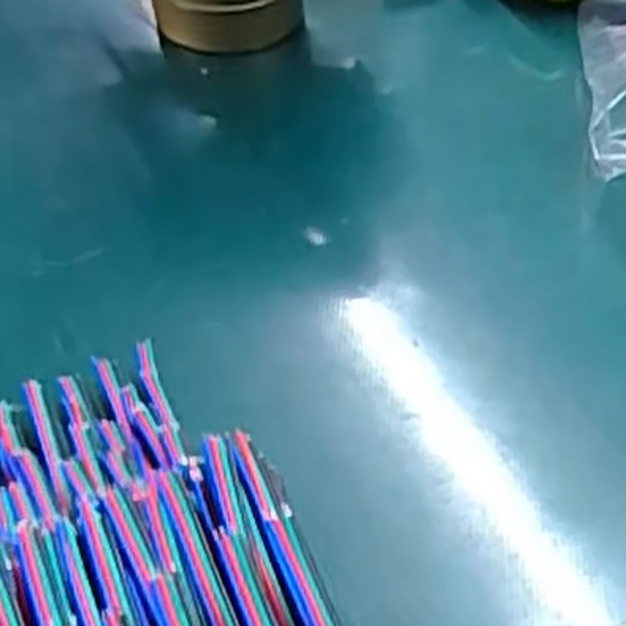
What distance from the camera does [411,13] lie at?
1.594 ft

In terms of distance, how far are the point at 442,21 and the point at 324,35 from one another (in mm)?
56

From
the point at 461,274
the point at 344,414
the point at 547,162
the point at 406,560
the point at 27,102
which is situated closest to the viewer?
the point at 406,560

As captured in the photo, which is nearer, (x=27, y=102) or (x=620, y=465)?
(x=620, y=465)

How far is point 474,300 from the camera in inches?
13.57

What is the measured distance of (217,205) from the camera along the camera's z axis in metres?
0.382

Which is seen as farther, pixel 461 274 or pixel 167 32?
pixel 167 32

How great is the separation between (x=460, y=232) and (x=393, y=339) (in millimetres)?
56

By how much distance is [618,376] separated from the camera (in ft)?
1.038

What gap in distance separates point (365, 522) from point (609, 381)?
0.094 meters

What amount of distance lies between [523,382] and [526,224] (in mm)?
72

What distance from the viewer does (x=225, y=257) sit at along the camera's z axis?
36.5 cm

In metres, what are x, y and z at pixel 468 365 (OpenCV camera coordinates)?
(0.051, 0.017, 0.329)

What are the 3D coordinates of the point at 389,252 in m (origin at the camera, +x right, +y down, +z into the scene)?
(0.027, -0.021, 0.363)

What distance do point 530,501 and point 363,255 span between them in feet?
0.372

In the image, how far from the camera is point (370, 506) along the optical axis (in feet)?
0.938

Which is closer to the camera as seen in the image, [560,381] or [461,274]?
[560,381]

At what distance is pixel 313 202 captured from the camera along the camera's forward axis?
0.375m

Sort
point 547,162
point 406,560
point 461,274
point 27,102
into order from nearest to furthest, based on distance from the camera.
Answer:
point 406,560
point 461,274
point 547,162
point 27,102

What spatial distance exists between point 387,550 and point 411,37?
0.295 meters

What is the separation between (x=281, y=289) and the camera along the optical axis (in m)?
0.353

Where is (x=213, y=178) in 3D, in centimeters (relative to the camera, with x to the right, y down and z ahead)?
(-3.6, -4.9, 39.4)

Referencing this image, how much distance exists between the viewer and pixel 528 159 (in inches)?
15.39
